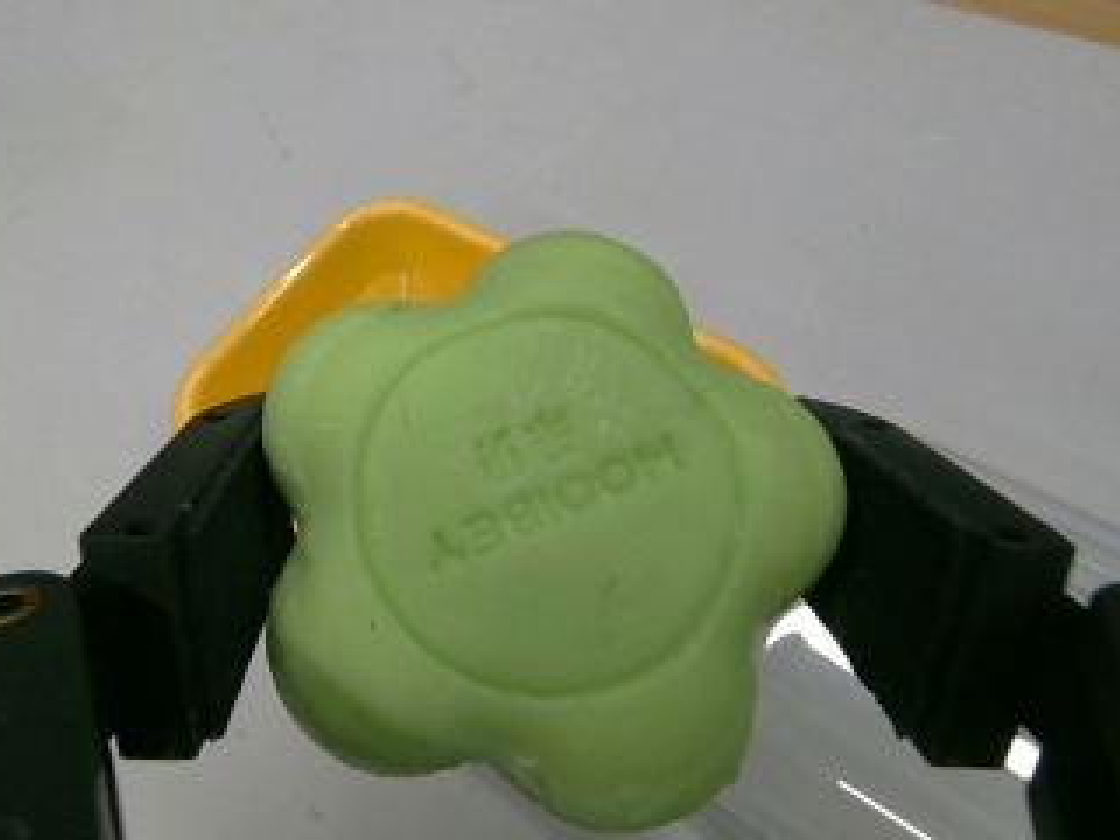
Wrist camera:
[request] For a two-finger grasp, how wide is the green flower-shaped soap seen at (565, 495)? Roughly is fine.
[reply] About 6 cm across.
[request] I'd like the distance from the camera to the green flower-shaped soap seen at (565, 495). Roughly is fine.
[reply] 7 cm or so.
